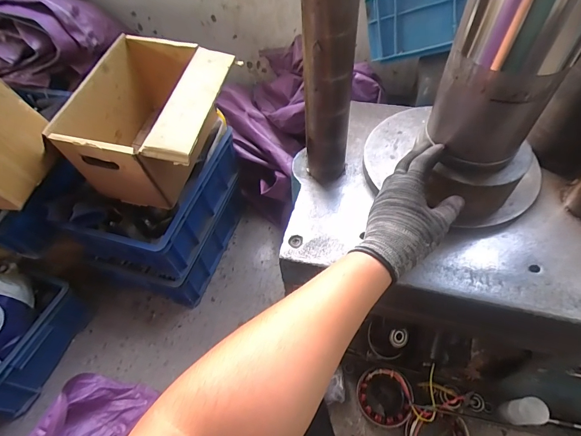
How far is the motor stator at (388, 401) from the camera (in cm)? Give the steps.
Edge pixels: (385, 367), (385, 428)
Physical size ≈ 13.3 cm
Size in the image = 428 - 367 = 61 px
Focal length ≈ 340 px
Distance from the camera = focal length * physical size / size in the image = 340 * 13.3 / 61 = 74.1 cm
